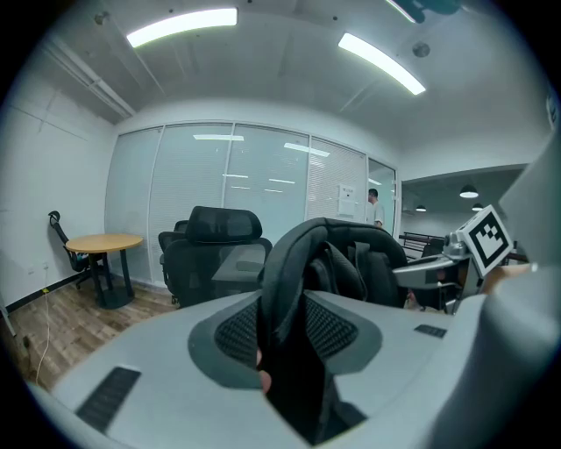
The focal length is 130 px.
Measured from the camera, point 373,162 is 181.4 cm away.
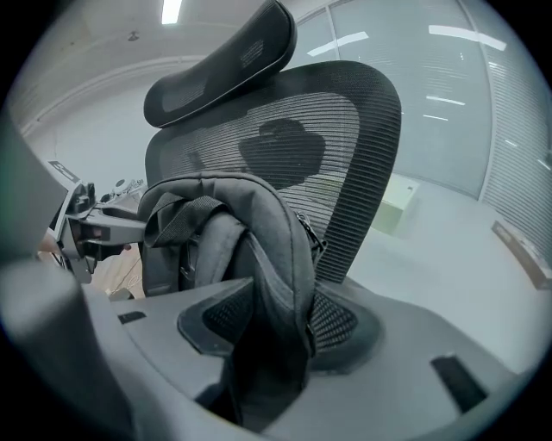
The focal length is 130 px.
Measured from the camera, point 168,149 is 21.7 cm away.
